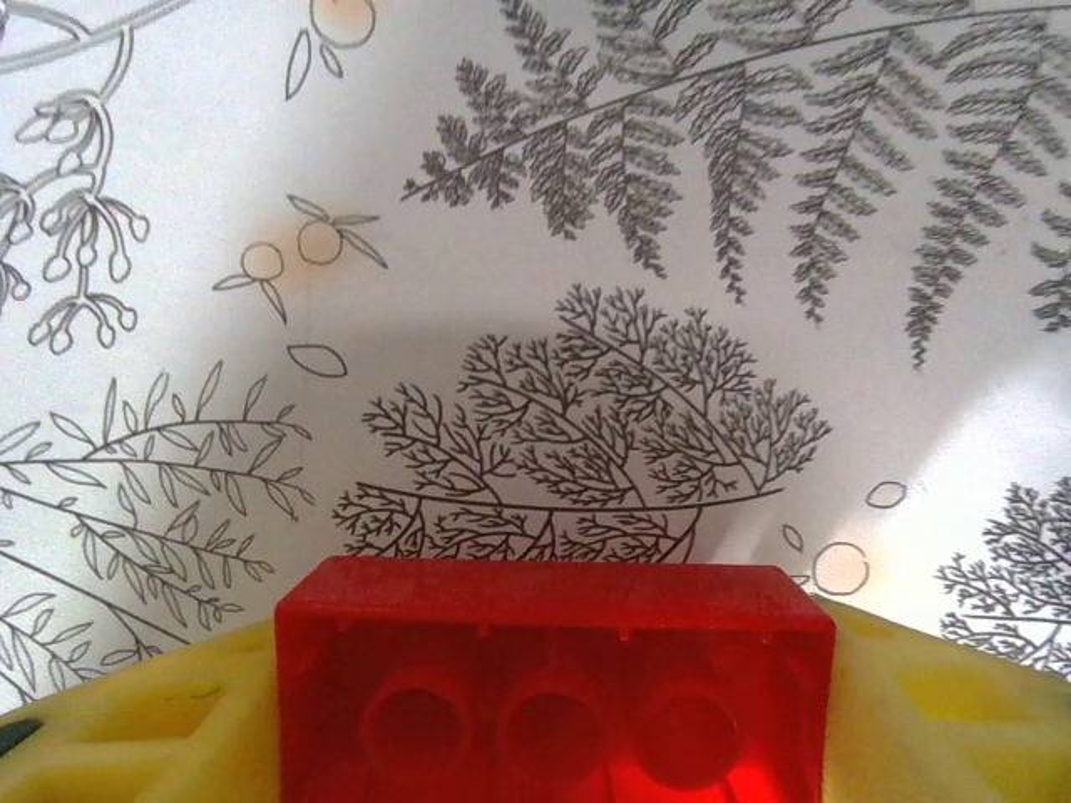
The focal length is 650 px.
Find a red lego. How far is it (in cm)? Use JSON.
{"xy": [444, 681], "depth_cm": 7.1}
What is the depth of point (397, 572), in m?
0.09
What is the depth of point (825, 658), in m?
0.08
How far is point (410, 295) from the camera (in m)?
0.10
